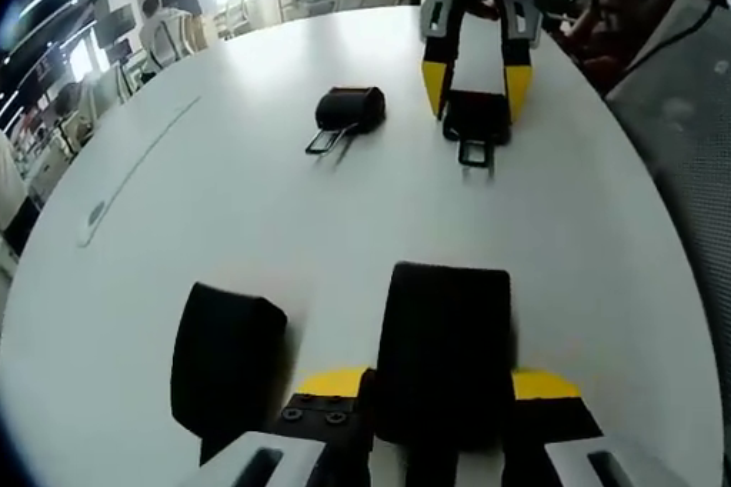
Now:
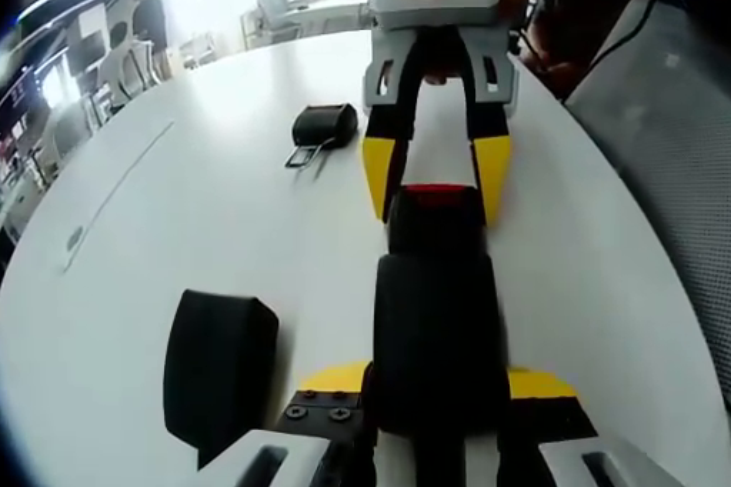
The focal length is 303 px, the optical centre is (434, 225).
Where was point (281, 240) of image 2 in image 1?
[297, 230]
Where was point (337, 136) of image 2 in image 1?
[361, 121]
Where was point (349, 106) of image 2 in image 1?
[376, 89]
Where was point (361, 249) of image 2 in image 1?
[377, 246]
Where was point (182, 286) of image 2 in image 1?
[193, 277]
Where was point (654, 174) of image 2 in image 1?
[691, 187]
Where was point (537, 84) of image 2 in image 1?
[577, 75]
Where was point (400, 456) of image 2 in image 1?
[393, 464]
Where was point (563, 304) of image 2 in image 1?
[580, 325]
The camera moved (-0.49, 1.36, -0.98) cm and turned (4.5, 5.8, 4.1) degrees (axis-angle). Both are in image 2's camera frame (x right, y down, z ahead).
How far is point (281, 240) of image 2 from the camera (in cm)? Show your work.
In image 1: (297, 230)
Lens distortion: too large to triangulate
Depth ≈ 17.0 cm
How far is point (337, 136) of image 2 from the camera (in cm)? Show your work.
In image 1: (361, 121)
Lens distortion: too large to triangulate
Depth ≈ 23.2 cm
